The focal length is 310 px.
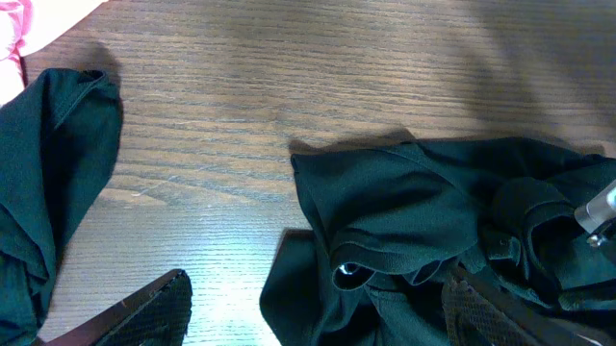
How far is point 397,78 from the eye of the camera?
11.30 inches

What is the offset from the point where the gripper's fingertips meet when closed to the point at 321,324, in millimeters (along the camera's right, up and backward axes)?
(9, -79, -137)

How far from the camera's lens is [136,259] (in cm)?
26.1

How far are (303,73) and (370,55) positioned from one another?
0.063 meters

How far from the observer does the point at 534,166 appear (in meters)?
0.296

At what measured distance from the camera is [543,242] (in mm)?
229

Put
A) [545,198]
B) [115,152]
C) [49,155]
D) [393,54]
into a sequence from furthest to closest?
[393,54] → [115,152] → [545,198] → [49,155]

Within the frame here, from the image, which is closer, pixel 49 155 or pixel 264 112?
pixel 49 155

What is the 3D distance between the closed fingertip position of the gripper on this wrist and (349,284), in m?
0.140

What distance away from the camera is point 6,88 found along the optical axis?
0.234 meters

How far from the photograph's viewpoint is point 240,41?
26.6cm

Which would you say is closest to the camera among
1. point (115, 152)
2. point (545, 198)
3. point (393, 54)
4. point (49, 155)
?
point (49, 155)

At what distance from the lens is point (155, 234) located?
0.860 ft

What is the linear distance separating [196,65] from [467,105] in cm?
24.9

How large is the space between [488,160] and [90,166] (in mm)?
343

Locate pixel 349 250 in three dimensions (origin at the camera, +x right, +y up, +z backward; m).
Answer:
(0.027, -0.054, -0.218)

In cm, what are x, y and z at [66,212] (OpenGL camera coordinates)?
(-18.6, -3.0, -23.6)

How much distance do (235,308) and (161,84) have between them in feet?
0.662

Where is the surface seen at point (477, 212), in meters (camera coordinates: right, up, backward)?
(0.139, -0.033, -0.259)

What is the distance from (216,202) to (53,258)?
12.2 cm

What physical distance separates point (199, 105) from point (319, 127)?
0.339ft

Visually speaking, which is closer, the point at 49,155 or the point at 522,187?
the point at 49,155

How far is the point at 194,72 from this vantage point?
0.261 meters

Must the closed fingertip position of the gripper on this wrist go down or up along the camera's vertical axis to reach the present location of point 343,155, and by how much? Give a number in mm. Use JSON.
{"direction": "up", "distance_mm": 50}

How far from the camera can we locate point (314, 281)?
268mm

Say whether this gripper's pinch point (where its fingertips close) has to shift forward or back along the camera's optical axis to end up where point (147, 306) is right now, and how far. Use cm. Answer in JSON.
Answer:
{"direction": "back", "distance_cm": 2.2}
